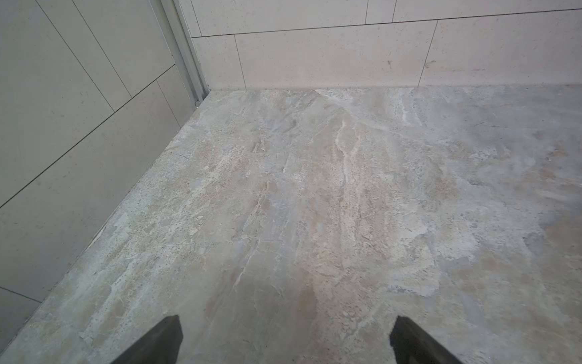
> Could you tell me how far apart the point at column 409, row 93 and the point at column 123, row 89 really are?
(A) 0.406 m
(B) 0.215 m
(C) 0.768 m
(A)
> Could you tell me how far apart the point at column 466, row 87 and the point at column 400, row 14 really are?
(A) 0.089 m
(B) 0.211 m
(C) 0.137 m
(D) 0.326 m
(C)
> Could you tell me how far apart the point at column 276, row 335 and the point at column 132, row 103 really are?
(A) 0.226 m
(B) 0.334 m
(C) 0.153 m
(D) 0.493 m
(B)
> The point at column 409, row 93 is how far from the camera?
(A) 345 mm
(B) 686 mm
(A)
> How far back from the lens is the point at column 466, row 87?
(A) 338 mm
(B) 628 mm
(A)
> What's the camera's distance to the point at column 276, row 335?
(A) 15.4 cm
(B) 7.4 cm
(A)
